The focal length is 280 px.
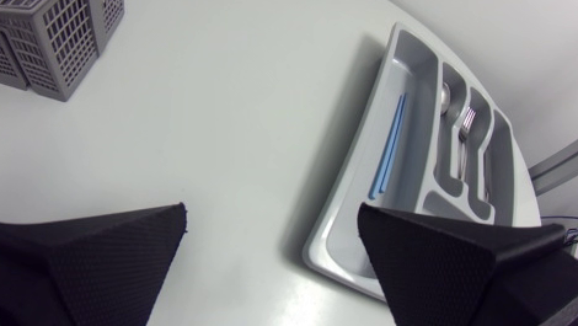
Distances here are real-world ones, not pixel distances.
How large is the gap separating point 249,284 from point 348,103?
0.232 meters

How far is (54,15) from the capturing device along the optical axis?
0.136 metres

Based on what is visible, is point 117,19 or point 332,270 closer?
point 332,270

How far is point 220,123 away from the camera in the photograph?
0.854 ft

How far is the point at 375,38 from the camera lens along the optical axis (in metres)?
0.419

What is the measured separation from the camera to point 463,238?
51mm

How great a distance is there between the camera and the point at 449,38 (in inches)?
21.47

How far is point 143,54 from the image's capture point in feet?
0.851

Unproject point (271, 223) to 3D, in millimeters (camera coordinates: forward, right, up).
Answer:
(240, -15, -53)

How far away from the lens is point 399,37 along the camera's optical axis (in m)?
0.367

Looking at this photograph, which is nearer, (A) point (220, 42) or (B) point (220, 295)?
(B) point (220, 295)

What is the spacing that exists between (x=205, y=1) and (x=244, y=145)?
22.3 cm

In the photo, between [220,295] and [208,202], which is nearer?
[220,295]

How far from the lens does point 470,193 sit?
33.3 centimetres

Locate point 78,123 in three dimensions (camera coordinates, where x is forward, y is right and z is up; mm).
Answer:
(207, -198, 33)

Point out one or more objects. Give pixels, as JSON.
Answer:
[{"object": "basket", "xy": [30, 19]}]

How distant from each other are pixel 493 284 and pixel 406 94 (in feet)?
1.274

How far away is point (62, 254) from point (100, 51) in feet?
0.921
